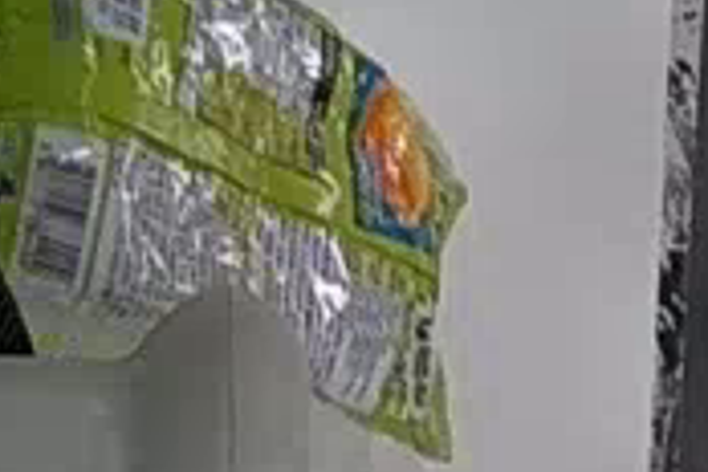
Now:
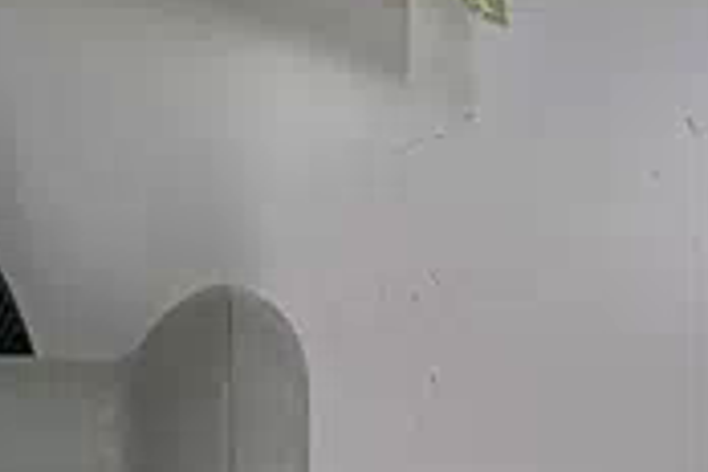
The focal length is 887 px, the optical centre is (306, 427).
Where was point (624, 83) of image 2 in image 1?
[560, 459]
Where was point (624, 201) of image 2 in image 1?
out of view
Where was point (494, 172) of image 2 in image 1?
out of view
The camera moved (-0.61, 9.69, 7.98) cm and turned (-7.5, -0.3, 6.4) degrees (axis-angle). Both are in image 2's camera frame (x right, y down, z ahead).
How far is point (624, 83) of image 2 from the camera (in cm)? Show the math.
In image 1: (560, 459)
Lens distortion: small
With the camera's turn undone = (560, 459) rotated by (7.5, 0.3, -6.4) degrees = (562, 314)
Disparity in y = 314 - 83 = 231 px
Pixels from centre = 314 - 427 = -113 px
Depth = (focal length · move down - pixels from centre · move ahead) / disparity = (887 · 9.69 - (-113) · 7.98) / 231 = (8595.03 - (-901.74)) / 231 = 9496.77 / 231 = 41.1 cm
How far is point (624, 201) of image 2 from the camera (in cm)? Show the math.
In image 1: out of view, so can't triangulate
Estimated depth ≈ 40.2 cm
